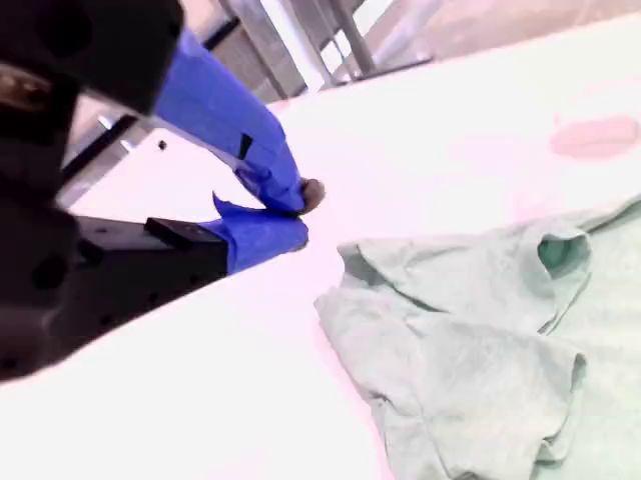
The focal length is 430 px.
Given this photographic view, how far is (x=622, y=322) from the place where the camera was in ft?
0.624

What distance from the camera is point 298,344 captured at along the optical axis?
11.28 inches

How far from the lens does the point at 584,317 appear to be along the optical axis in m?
0.200

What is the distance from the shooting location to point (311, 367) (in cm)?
26.8

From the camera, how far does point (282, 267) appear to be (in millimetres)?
352

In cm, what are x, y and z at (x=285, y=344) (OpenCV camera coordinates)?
(-3.9, 8.5, 29.4)

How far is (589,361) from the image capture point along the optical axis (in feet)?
0.613

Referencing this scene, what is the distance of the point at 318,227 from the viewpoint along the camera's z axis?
36.1 centimetres

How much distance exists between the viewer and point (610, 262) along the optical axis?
20.8 cm

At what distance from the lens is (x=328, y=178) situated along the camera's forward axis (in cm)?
40.4
